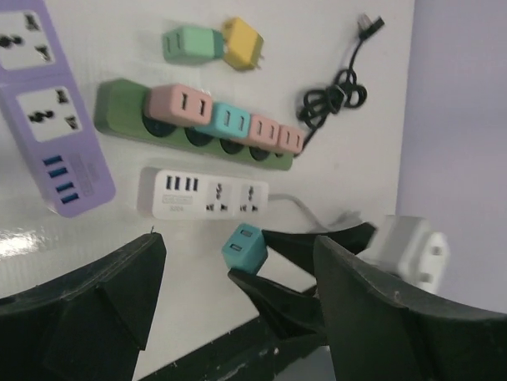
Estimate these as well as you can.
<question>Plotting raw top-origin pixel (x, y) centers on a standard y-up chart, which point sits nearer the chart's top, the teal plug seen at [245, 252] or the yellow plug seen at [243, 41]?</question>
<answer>the teal plug</answer>
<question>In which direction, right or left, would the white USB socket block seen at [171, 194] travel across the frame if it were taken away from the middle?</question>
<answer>left</answer>
